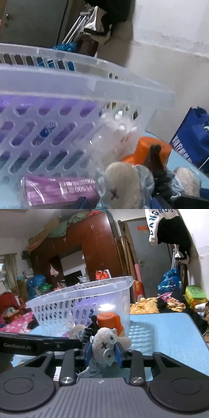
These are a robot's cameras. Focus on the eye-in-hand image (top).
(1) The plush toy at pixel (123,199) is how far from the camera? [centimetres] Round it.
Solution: ~14 cm
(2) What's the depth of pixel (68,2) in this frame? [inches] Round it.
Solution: ~97 in
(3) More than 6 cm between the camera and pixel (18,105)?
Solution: yep
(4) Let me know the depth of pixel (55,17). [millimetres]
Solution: ~2462 mm
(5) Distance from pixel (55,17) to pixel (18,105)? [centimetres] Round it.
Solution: ~262 cm
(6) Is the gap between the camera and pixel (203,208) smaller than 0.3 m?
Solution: yep
